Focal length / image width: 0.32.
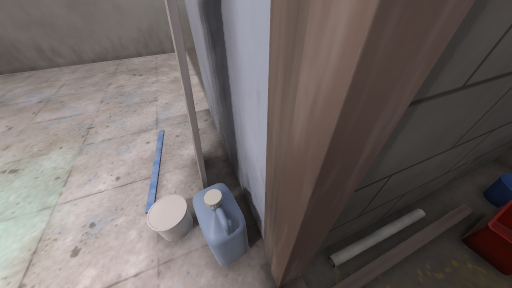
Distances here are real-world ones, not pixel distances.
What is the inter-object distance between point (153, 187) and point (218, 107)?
45.8 centimetres

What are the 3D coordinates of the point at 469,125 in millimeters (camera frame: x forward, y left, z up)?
(366, -435, 38)

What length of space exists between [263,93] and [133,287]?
698mm

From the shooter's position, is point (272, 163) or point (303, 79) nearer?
point (303, 79)

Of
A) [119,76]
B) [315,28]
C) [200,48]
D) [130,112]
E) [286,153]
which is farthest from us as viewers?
[119,76]

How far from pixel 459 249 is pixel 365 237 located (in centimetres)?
31.4

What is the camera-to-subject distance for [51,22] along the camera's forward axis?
177.1cm

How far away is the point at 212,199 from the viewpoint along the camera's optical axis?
460mm

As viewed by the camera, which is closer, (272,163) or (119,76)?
(272,163)

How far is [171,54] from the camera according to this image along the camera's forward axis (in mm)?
2267

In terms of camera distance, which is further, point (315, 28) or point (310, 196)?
point (310, 196)

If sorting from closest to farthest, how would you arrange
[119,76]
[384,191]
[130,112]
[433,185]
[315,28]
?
[315,28] < [384,191] < [433,185] < [130,112] < [119,76]

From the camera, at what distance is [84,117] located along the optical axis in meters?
1.243

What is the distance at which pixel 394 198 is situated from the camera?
21.06 inches

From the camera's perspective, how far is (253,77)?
294 mm

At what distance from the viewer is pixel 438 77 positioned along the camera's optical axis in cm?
20.4

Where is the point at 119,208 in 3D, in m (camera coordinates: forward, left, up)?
(0.739, 0.562, -0.266)

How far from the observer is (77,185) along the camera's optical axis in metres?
0.827

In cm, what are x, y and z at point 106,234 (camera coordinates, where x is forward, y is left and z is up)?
(66.4, 55.3, -33.5)

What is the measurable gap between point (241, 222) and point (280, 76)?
16.05 inches

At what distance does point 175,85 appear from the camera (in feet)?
5.232

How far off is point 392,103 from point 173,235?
695mm

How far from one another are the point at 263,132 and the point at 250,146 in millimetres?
126
